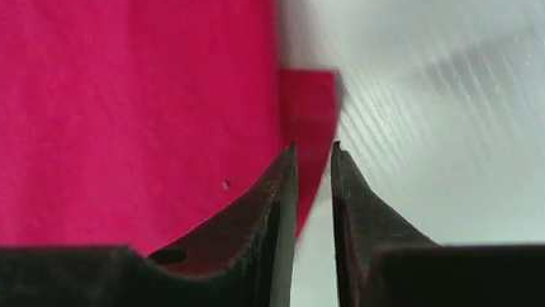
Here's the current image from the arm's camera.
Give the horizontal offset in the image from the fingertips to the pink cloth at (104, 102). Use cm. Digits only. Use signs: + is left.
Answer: 9.7
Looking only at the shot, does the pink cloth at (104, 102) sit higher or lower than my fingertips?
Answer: higher
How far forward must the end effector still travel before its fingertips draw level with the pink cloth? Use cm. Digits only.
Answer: 6.3
